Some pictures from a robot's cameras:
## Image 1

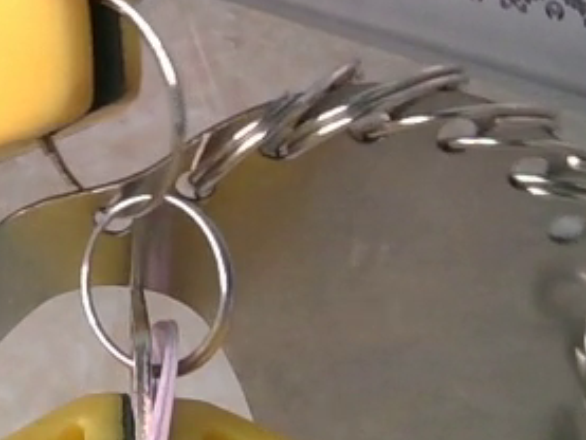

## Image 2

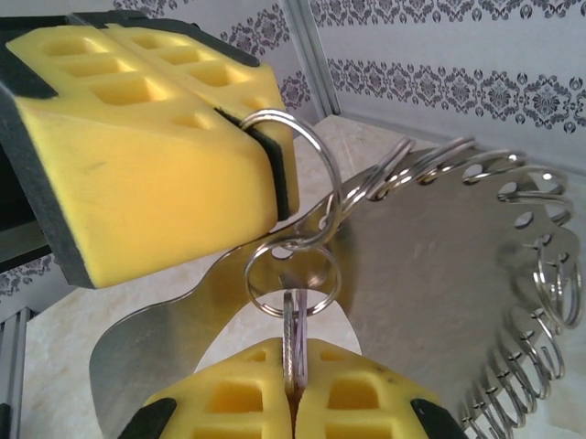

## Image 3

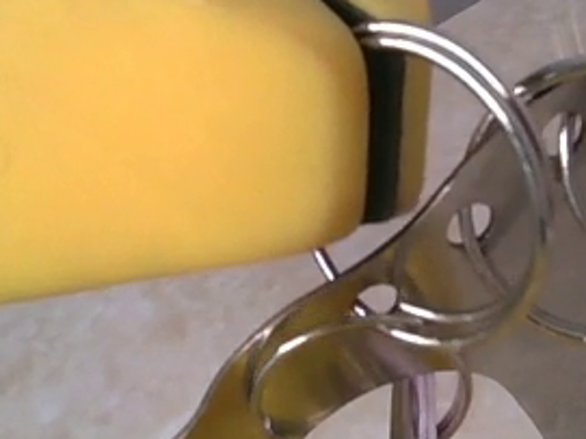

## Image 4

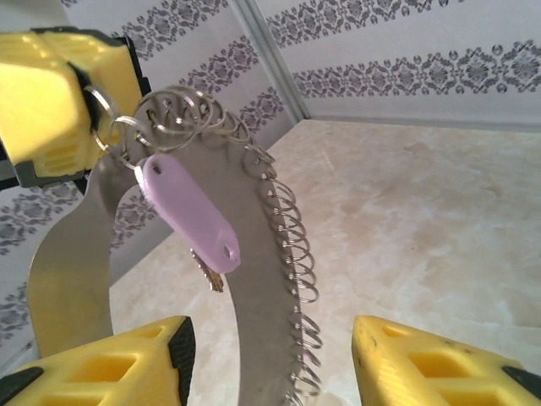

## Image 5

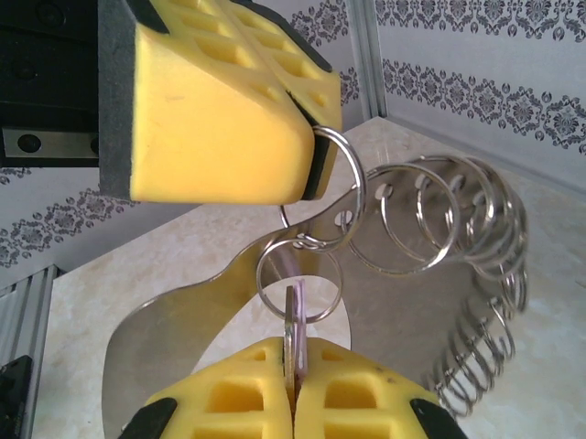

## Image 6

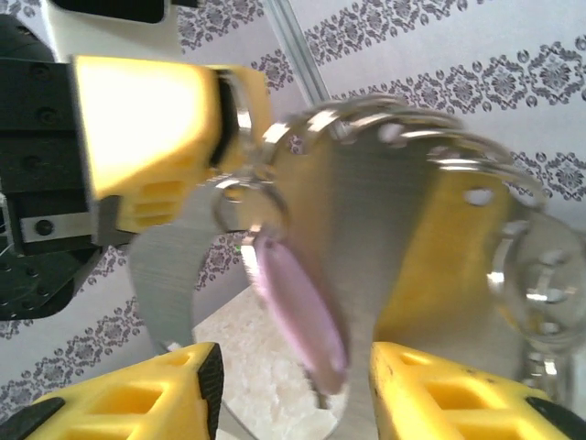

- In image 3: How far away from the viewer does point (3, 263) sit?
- 6.6cm
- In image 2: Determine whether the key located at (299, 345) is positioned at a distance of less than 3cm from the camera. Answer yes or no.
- no
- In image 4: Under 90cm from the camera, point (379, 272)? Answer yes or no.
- yes
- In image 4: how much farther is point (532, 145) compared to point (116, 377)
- 34.3cm
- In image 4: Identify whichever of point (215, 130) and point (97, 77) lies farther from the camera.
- point (215, 130)
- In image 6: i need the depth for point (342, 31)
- 62.8cm
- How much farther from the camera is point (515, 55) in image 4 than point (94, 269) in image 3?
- 35.8cm
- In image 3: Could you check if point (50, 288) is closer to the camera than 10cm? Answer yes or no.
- yes
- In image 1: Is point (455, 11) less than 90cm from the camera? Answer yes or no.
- yes
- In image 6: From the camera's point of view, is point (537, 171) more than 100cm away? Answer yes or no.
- no
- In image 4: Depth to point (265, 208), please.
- 14.3cm
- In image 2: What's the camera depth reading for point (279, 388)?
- 6.8cm
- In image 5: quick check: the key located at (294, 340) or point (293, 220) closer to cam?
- the key located at (294, 340)
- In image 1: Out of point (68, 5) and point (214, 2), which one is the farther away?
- point (214, 2)
